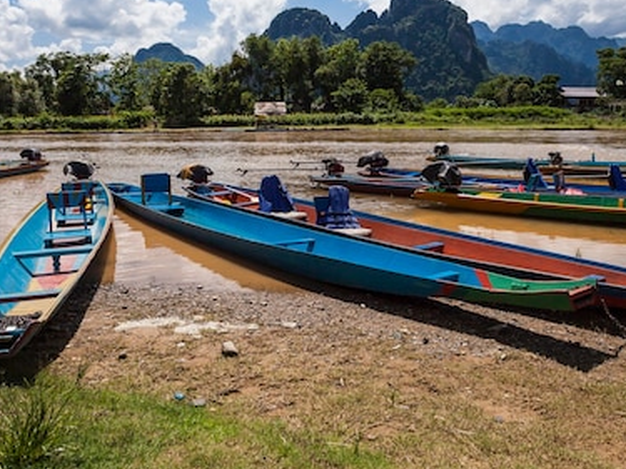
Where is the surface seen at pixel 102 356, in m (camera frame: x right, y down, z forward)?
(-2.24, 1.30, 6.42)

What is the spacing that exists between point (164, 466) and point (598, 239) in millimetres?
11320

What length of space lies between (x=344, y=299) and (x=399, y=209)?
8.75 metres

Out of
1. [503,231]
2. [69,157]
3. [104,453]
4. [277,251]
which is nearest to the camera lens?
[104,453]

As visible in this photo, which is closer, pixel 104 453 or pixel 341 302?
pixel 104 453

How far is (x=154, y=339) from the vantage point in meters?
6.91

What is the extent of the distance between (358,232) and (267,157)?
23566mm

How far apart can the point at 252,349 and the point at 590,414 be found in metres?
3.44

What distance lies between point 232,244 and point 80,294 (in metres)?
2.75

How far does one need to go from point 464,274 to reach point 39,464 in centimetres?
527

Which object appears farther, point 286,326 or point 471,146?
point 471,146

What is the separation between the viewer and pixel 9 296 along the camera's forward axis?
706cm

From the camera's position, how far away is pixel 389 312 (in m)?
7.85

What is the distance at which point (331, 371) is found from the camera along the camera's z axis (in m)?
5.88

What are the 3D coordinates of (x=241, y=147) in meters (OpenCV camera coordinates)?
(-4.98, -6.11, 40.59)

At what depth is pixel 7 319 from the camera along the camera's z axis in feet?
20.0

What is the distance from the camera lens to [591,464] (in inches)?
159

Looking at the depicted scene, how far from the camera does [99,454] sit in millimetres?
4101

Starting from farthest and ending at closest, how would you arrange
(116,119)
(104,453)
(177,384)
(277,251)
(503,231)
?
(116,119) → (503,231) → (277,251) → (177,384) → (104,453)

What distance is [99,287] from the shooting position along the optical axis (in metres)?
9.45

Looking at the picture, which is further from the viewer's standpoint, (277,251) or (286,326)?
(277,251)

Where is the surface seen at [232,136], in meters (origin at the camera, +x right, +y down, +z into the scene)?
(-7.43, -9.24, 54.15)

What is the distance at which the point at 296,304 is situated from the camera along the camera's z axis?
8.33 metres
